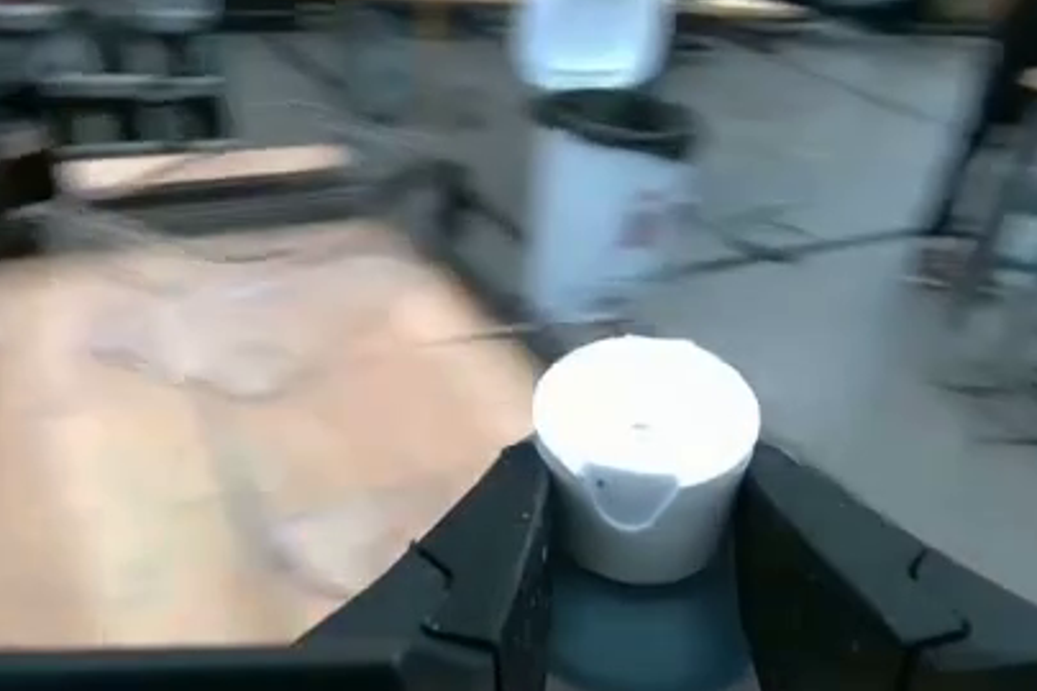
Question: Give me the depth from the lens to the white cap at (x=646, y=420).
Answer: 9.9 centimeters.

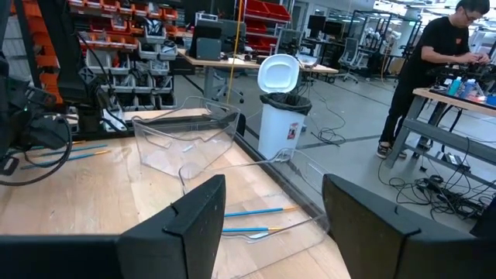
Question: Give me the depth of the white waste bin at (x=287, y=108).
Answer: 210.9 centimeters.

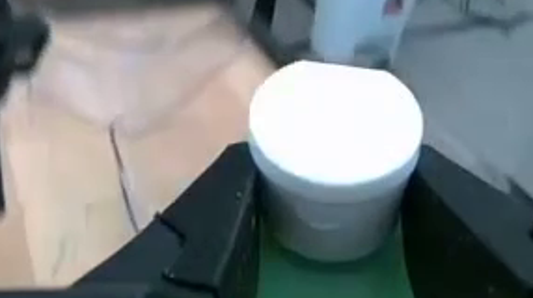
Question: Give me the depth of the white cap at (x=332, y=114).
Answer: 9.4 centimeters.

